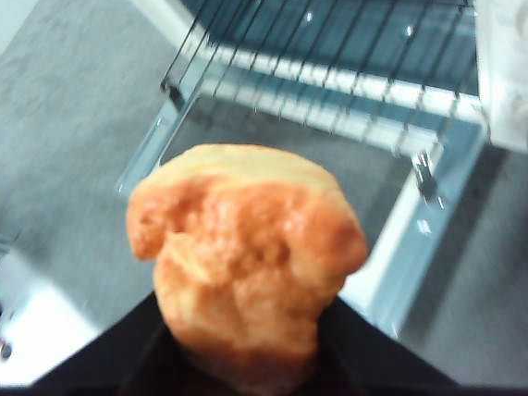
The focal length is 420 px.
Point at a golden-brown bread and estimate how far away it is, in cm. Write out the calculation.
Position in the image: (246, 248)
Edge pixels: (128, 205), (329, 303)
Apparent size = sqrt((329 - 128)^2 + (303 - 205)^2) = 224 px
Actual size ≈ 4.4 cm
Distance = focal length * actual size / apparent size = 420 * 4.4 / 224 = 8.3 cm
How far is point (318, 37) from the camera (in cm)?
40.9
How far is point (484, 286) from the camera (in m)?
0.28
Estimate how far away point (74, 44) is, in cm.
64.0
